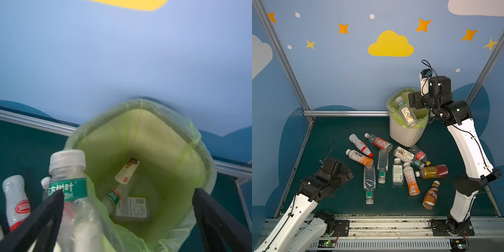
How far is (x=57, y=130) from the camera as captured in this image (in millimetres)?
580

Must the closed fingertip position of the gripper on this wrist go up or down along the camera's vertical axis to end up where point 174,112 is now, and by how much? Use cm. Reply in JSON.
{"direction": "up", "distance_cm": 7.7}

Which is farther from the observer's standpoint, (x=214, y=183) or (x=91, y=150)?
(x=91, y=150)

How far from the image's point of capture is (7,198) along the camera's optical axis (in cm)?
45.2

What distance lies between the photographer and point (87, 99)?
0.485m

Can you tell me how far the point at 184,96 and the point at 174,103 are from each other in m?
0.036

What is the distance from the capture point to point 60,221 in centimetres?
9.9

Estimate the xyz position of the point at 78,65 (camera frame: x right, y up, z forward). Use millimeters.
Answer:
(-134, 162, 394)

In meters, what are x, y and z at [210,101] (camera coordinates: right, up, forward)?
(0.234, 0.065, 0.389)

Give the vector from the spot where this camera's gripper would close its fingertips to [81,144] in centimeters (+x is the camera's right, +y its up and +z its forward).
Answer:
(-9.6, 0.9, 21.3)

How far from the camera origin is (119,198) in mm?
434

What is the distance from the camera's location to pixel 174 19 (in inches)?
10.59

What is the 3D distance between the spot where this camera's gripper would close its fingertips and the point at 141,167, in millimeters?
463

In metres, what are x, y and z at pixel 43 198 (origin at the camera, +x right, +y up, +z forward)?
(-0.278, -0.225, 0.493)

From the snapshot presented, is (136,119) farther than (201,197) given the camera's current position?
Yes

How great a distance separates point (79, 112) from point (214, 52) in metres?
0.456

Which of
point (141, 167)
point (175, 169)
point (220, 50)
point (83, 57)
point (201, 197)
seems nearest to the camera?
point (201, 197)

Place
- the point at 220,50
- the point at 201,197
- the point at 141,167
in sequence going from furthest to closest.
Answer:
the point at 141,167 > the point at 220,50 > the point at 201,197

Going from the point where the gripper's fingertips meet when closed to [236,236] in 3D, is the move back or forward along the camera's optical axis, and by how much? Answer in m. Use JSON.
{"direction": "back", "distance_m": 0.033}

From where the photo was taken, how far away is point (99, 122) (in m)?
0.335

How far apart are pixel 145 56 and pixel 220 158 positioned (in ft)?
1.574

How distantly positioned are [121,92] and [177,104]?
17.4cm

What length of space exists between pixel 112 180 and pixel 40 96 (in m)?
0.394

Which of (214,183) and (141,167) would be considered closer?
(214,183)

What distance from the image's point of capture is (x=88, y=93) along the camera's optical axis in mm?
460

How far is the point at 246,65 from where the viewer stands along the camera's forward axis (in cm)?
30.4

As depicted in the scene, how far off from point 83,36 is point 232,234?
0.394 metres
